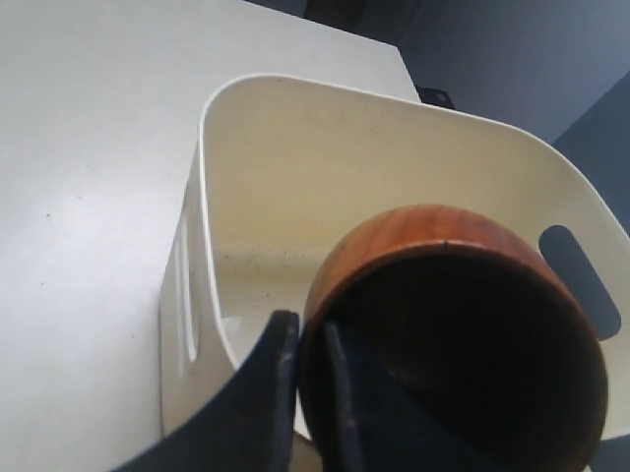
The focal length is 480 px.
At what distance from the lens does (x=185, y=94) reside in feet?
1.40

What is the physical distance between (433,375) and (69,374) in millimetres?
200

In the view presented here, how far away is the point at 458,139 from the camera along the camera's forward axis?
306mm

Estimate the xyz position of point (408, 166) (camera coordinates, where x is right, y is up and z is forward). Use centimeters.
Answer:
(6.1, 3.2, 31.5)

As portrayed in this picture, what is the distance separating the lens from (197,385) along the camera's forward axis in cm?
17.8

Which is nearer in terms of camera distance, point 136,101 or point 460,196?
point 460,196

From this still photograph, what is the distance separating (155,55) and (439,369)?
0.40m

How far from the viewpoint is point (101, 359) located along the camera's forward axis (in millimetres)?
266

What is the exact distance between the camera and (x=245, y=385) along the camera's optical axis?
8.2 centimetres

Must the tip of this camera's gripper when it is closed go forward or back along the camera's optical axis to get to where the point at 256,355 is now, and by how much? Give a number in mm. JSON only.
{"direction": "back", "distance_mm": 27}

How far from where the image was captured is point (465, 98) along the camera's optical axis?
106.3 centimetres

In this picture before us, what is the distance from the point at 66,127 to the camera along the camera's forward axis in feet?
1.16

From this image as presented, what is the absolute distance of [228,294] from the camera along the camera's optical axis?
0.32 meters

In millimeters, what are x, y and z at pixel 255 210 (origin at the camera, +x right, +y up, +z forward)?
(-38, 3, 314)

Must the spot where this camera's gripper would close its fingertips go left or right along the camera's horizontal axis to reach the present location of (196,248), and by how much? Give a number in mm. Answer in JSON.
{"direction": "left", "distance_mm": 44}

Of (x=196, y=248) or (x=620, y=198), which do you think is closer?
(x=196, y=248)

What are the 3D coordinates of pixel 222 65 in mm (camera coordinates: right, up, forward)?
(-88, 146, 473)

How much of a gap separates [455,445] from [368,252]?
0.05 meters

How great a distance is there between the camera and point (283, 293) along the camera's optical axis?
1.105 ft

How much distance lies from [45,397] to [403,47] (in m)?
1.27

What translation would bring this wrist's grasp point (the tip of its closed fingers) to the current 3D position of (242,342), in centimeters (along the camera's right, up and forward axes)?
(-4.4, -4.8, 18.4)

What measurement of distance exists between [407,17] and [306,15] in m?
0.31

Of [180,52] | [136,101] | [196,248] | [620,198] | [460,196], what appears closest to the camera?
[196,248]

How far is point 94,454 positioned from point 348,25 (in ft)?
5.12

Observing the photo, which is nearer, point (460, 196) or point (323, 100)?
point (323, 100)

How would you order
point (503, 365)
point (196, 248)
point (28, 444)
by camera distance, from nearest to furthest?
1. point (503, 365)
2. point (196, 248)
3. point (28, 444)

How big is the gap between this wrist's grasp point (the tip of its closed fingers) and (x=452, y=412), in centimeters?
5.0
